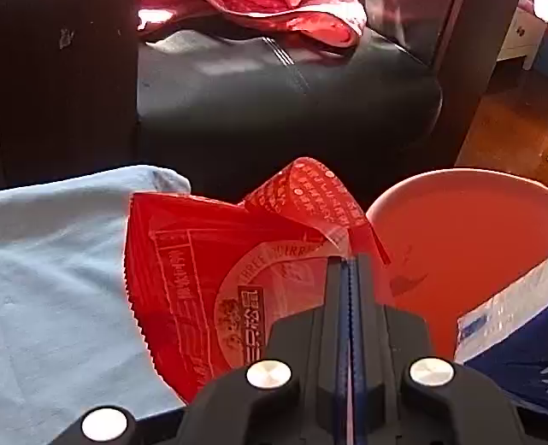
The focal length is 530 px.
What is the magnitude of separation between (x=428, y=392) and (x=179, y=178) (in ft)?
1.121

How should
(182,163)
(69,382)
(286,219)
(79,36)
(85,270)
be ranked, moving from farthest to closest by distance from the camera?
(182,163) > (79,36) > (85,270) > (69,382) > (286,219)

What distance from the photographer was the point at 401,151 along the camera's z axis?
92.9 cm

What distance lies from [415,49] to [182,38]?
0.429m

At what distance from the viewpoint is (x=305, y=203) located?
0.480ft

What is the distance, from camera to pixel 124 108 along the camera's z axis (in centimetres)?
62.1

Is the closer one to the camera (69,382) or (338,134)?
(69,382)

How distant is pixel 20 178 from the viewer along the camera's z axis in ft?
2.007

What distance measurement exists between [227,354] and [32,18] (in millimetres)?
483

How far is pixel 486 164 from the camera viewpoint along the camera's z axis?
1338mm

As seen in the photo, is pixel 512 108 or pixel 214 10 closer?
pixel 214 10

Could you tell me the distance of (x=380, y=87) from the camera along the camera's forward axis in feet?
2.758

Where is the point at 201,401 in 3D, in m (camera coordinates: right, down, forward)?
(-0.012, 0.028, 0.078)

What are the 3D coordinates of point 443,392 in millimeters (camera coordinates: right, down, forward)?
(25, 27, 76)

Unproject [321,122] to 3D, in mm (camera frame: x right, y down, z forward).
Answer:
(71, -151, 788)

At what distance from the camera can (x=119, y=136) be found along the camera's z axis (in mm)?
645

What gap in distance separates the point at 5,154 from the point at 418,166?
2.505ft

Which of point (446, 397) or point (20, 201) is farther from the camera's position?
point (20, 201)

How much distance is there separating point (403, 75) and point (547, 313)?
80.3 cm

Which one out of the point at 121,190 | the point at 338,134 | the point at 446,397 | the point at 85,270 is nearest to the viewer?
the point at 446,397

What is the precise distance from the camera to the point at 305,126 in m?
0.775

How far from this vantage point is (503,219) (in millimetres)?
392

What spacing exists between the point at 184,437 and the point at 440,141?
1.038 meters
